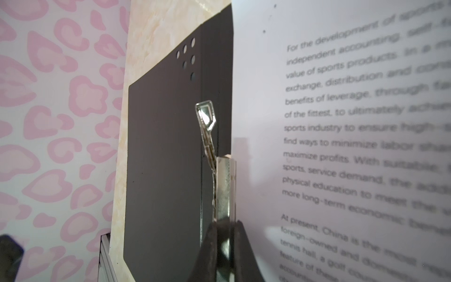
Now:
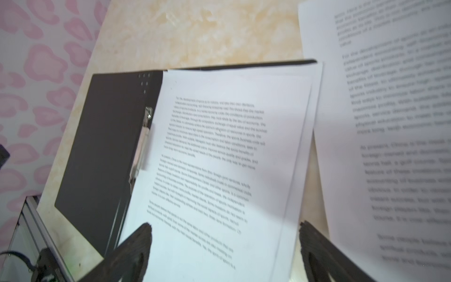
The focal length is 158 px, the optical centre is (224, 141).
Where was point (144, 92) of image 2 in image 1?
[195, 96]
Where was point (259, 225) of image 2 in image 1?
out of view
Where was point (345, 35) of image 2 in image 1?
out of view
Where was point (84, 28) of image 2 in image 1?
[115, 44]
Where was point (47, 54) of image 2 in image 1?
[86, 85]
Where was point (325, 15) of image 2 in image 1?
out of view
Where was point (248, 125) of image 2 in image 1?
out of view
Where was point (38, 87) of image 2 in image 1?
[86, 123]
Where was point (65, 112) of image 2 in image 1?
[116, 143]
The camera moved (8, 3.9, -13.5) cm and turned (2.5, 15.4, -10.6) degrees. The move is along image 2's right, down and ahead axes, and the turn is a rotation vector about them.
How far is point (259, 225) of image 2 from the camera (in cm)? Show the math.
Same point in image 1: out of view, so can't triangulate
Depth ≈ 15.7 cm
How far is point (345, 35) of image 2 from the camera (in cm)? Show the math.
Same point in image 1: out of view, so can't triangulate
Depth ≈ 15.3 cm
